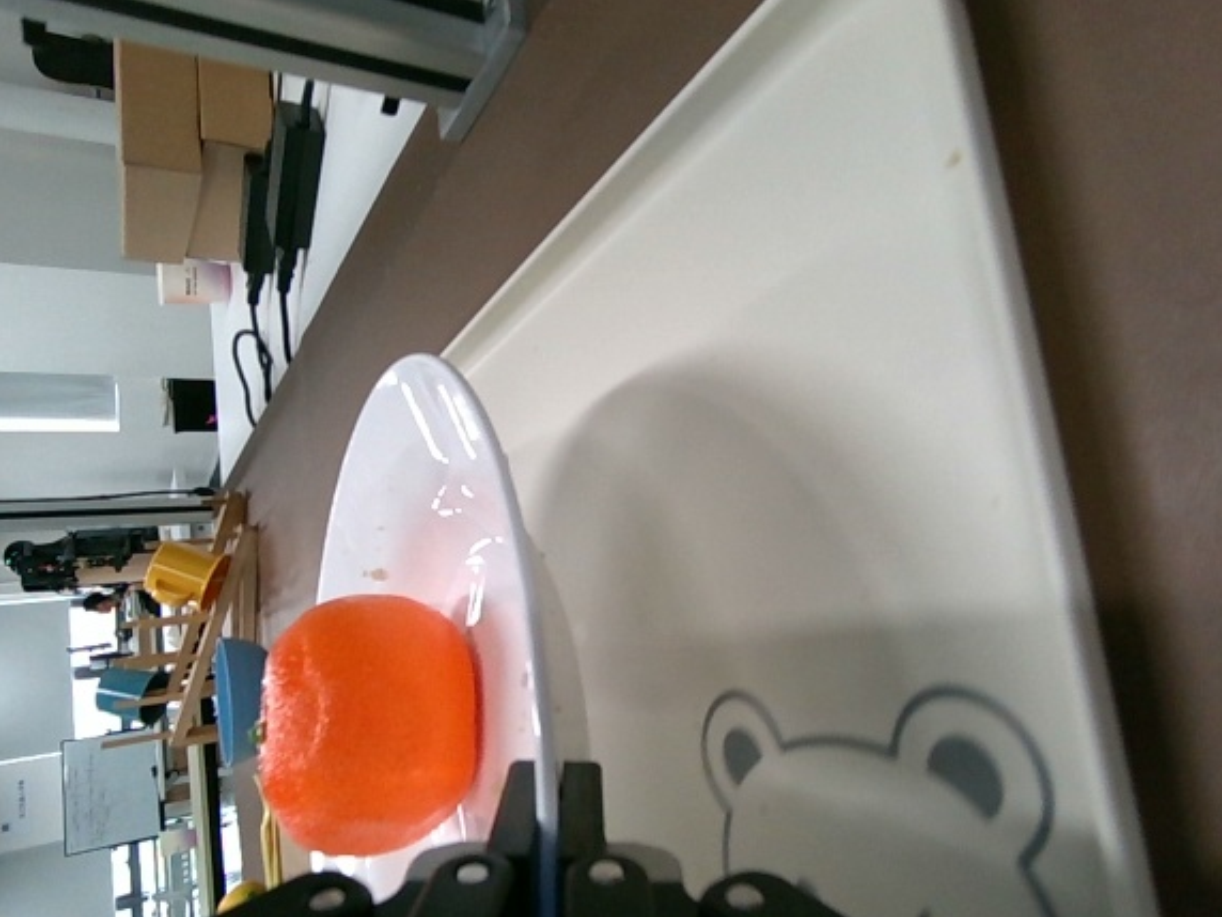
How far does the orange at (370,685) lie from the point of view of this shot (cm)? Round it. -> 21 cm
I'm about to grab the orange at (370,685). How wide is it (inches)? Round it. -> 2 in
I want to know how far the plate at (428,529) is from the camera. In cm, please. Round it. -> 25 cm
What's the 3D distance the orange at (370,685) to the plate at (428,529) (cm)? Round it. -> 5 cm
